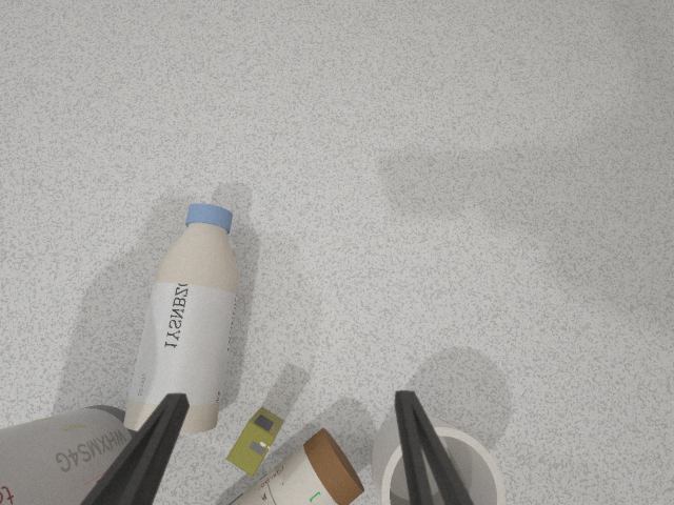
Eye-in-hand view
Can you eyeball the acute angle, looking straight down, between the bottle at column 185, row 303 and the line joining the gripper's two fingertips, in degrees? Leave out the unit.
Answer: 84
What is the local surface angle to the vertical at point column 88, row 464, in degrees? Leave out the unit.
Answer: 0
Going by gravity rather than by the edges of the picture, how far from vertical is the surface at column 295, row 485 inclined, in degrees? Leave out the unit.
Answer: 62
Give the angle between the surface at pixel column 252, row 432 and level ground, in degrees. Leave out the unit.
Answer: 0
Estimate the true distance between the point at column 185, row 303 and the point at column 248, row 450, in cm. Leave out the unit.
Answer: 9
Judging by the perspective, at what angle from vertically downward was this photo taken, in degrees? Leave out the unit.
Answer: 14
